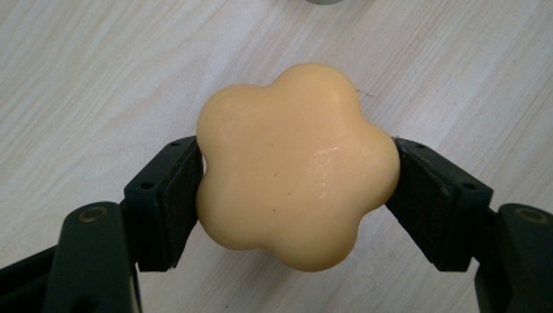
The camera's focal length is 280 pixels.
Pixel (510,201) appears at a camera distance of 0.149 m.
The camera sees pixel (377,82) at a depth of 0.155 m.
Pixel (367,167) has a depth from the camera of 0.082 m.
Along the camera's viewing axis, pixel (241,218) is 0.080 m out.
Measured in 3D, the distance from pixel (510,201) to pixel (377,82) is 0.095 m.
